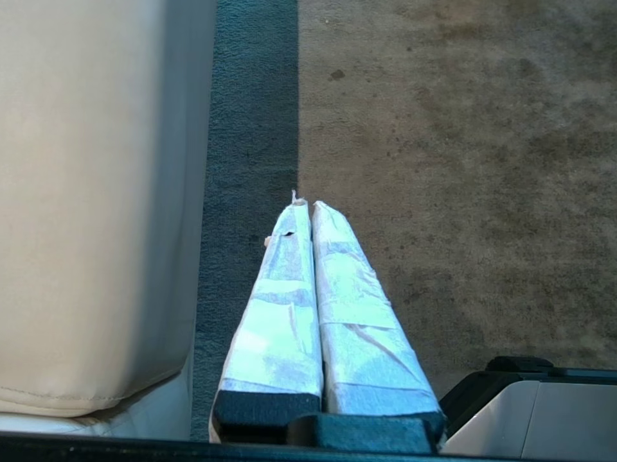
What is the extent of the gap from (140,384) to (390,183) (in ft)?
1.783

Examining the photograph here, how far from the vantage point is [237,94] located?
0.739 meters

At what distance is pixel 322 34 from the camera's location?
2.542ft

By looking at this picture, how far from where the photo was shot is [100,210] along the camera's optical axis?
0.247 metres

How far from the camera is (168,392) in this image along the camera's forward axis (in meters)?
0.384

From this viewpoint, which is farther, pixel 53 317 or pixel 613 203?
pixel 613 203

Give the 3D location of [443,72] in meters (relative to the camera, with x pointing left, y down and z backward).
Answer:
(-0.239, -0.283, -0.773)

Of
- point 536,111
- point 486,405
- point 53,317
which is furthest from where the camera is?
point 536,111

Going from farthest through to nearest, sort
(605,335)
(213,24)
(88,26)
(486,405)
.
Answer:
1. (605,335)
2. (213,24)
3. (486,405)
4. (88,26)

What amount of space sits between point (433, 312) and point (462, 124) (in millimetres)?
332

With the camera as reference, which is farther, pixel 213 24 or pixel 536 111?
pixel 536 111

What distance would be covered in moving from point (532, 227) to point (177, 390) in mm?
615

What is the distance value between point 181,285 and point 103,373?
0.378 ft

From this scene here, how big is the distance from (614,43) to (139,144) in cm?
89.5

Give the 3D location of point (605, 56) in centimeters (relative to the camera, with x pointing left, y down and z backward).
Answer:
(-52.8, -31.2, -79.8)

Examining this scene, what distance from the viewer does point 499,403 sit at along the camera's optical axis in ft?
1.374

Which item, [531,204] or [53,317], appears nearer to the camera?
[53,317]

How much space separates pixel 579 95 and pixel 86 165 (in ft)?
2.735

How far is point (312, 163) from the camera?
72.1 cm

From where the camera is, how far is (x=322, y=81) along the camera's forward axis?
75.5 centimetres

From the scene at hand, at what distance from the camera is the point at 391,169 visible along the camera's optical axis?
729 mm

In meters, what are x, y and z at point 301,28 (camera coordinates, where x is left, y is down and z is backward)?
(0.014, -0.374, -0.775)

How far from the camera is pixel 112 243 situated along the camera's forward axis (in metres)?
0.247
